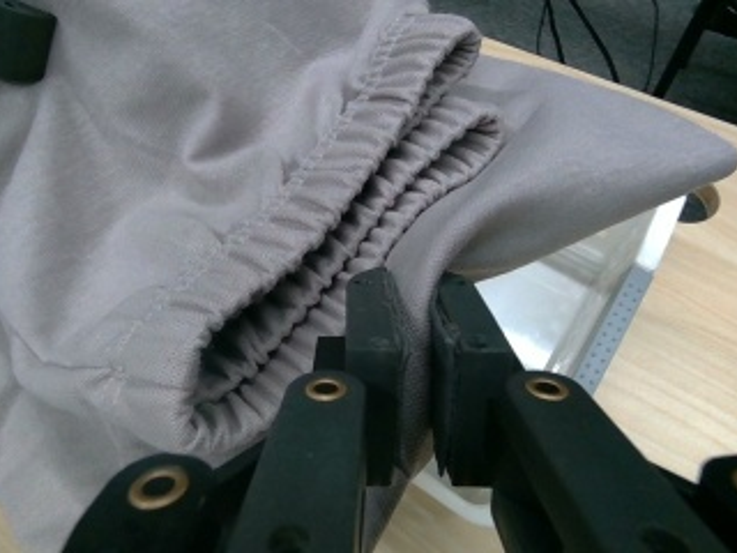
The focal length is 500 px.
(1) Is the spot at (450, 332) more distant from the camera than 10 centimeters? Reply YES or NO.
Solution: NO.
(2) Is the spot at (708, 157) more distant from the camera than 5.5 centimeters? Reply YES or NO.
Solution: YES.
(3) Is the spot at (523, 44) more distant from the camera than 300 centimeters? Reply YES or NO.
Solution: NO.
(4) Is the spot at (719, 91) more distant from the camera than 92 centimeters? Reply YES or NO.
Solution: YES.
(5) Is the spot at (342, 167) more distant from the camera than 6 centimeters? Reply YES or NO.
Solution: YES.
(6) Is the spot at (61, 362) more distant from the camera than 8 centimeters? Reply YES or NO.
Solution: YES.
